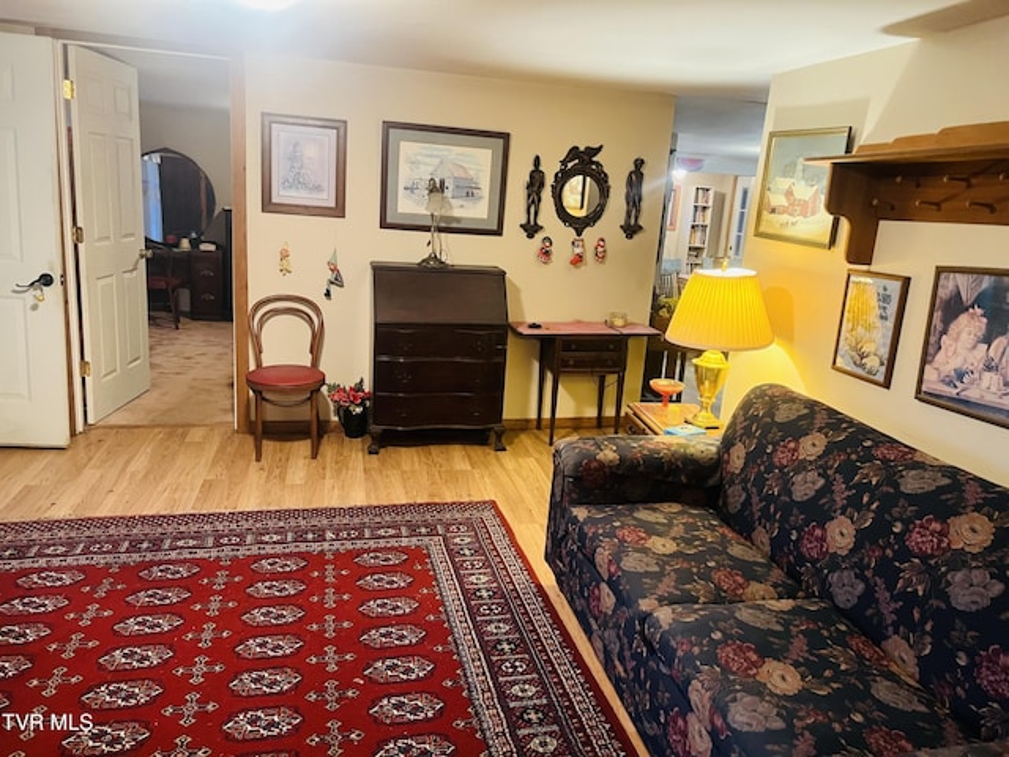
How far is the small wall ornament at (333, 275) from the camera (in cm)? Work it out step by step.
Edge pixels: (336, 249), (331, 299)
True size ≈ 28.8 cm
Apparent size = √((336 - 331)² + (299 - 249)²) = 50 px
Focal length ≈ 730 px
Distance from the camera = focal length · true size / apparent size = 730 · 28.8 / 50 = 420.5 cm
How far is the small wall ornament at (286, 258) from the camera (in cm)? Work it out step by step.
Edge pixels: (282, 245), (286, 276)
True size ≈ 17.4 cm
Apparent size = √((286 - 282)² + (276 - 245)²) = 31 px
Distance from the camera = focal length · true size / apparent size = 730 · 17.4 / 31 = 409.7 cm
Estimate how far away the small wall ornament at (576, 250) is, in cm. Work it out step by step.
Edge pixels: (580, 236), (576, 267)
True size ≈ 19.5 cm
Apparent size = √((580 - 576)² + (267 - 236)²) = 31 px
Distance from the camera = focal length · true size / apparent size = 730 · 19.5 / 31 = 459.2 cm
